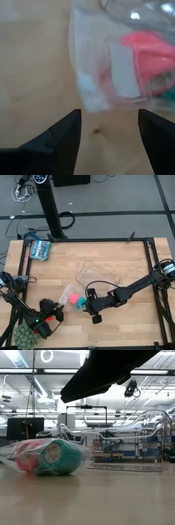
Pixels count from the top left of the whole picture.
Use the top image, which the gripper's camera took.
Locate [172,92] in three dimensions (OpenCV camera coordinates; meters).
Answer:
(0.083, 0.004, 0.149)

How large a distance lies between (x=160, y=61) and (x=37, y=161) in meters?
0.133

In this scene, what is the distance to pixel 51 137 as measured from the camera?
6.6cm

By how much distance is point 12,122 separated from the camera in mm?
111

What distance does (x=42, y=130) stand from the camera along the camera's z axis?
0.115m

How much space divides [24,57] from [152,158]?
0.126m

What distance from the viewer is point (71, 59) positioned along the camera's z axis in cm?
15.8

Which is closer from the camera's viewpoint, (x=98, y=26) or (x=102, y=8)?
(x=98, y=26)

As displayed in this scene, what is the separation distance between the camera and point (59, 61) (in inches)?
5.98

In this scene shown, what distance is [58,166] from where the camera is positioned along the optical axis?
0.062 meters

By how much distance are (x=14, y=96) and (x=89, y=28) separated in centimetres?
11.6

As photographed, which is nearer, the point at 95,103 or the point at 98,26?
the point at 95,103

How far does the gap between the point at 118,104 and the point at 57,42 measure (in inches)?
3.49

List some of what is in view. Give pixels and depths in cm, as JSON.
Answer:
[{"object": "bandage", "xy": [152, 54], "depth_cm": 14.3}]

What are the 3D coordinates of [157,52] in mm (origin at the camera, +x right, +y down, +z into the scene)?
(65, -32, 142)

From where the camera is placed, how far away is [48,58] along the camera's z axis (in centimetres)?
15.0

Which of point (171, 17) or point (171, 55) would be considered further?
point (171, 17)

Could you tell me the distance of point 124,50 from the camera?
0.500ft
